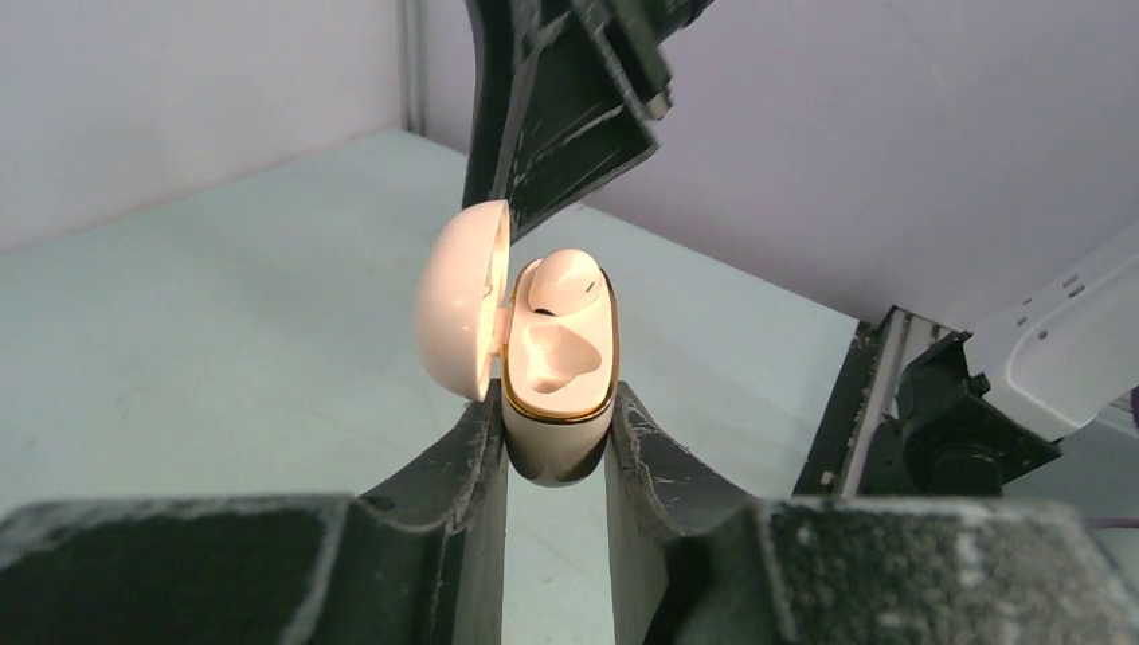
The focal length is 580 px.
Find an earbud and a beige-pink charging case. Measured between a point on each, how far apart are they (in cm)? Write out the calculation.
Earbud: at (567, 282), depth: about 12.1 cm
Beige-pink charging case: at (559, 352), depth: about 11.6 cm
Gap across the image: about 1.4 cm
Depth gap = 12.1 - 11.6 = 0.5 cm
Distance = sqrt(gap across the image^2 + depth gap^2) = sqrt(1.4^2 + 0.5^2) = 1.5 cm
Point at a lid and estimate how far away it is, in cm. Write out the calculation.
Location: (468, 262)
Opposite edges: (419, 292), (502, 302)
Apparent size = sqrt((502 - 419)^2 + (302 - 292)^2) = 84 px
Physical size: about 1.6 cm
Depth = focal length * physical size / apparent size = 580 * 1.6 / 84 = 11.0 cm
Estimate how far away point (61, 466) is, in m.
0.379
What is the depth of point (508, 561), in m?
0.371
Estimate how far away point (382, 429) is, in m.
0.437
